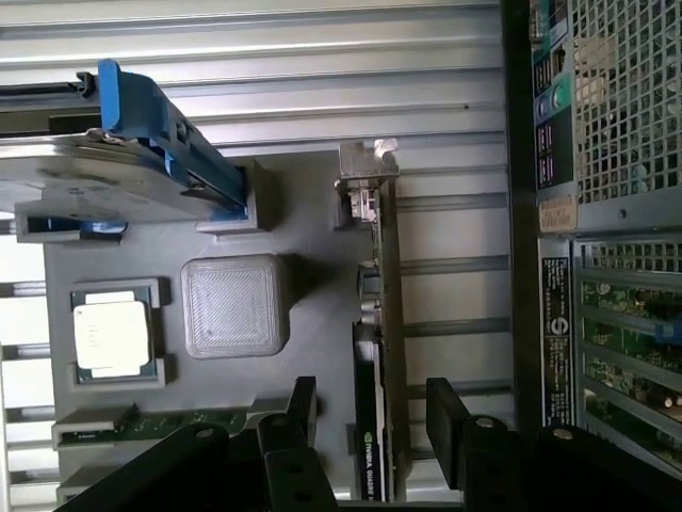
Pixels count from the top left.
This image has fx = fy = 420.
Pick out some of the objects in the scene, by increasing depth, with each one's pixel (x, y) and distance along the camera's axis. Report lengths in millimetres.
metal bracket with blue handle: [133, 106], 99 mm
grey plastic box: [236, 306], 115 mm
grey fixture board: [323, 261], 255 mm

